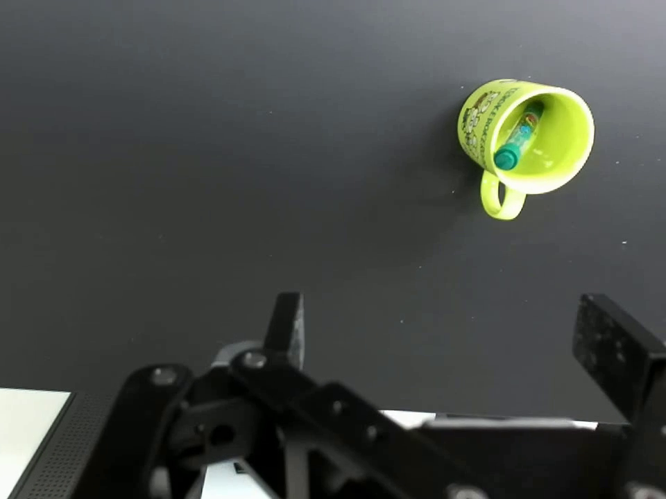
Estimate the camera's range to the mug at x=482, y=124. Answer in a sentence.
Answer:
That's 425 mm.
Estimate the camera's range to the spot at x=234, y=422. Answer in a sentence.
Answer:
That's 115 mm.
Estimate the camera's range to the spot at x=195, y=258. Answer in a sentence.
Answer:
That's 525 mm.
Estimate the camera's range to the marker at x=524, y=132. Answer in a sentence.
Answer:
That's 418 mm.
